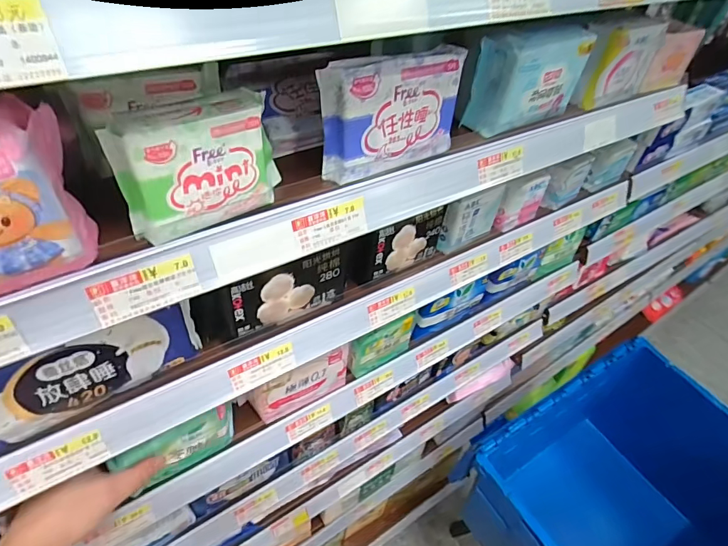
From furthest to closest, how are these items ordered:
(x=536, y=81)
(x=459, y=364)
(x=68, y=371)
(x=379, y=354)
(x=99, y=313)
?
(x=459, y=364)
(x=379, y=354)
(x=536, y=81)
(x=68, y=371)
(x=99, y=313)

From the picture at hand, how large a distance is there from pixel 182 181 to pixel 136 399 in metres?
0.209

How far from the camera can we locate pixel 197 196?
270mm

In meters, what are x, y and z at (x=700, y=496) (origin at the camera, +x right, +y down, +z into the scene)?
(0.999, 0.664, 1.299)

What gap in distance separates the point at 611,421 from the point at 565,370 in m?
0.216

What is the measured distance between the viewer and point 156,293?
11.26 inches

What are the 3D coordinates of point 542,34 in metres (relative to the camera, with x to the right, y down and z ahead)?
(0.159, -0.212, 0.388)

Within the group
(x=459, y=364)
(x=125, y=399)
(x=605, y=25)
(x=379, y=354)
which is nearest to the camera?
(x=125, y=399)

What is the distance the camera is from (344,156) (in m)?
0.330

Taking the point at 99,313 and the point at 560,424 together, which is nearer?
the point at 99,313

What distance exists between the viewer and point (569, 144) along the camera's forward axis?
19.38 inches

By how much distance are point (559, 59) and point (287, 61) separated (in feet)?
0.813

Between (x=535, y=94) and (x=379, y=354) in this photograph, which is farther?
(x=379, y=354)

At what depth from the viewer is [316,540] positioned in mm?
1073

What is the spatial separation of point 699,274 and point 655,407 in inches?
53.07

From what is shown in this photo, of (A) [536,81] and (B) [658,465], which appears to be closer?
(A) [536,81]

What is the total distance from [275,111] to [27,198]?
0.650 feet

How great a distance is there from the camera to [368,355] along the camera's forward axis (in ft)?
1.902

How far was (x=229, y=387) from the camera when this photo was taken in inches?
15.94

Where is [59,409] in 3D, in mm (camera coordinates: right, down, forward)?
(-227, 101, 325)

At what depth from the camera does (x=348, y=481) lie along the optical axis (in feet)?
2.923

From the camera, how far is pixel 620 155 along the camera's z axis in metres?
0.640

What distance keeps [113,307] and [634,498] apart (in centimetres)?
160.4
